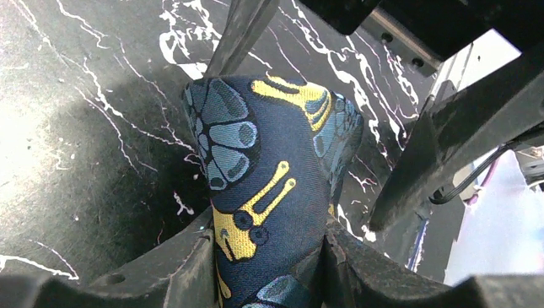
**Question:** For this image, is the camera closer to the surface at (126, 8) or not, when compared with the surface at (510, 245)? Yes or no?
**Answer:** yes

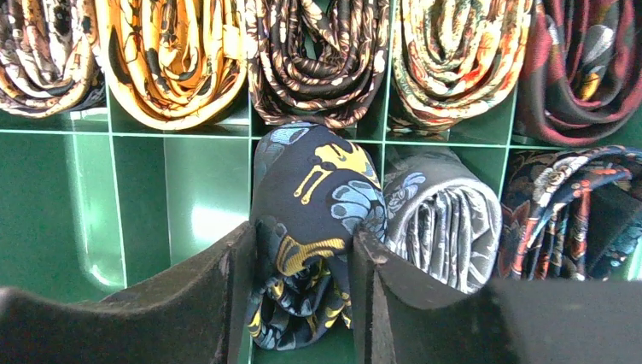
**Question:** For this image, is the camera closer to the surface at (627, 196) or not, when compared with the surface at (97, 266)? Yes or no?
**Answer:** yes

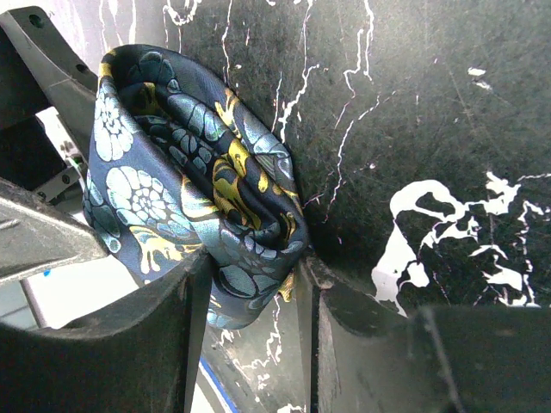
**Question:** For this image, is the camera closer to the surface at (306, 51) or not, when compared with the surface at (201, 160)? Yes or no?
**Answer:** yes

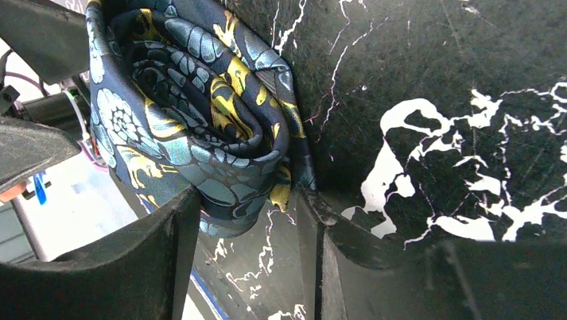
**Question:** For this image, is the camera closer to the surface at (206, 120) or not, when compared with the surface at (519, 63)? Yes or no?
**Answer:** no

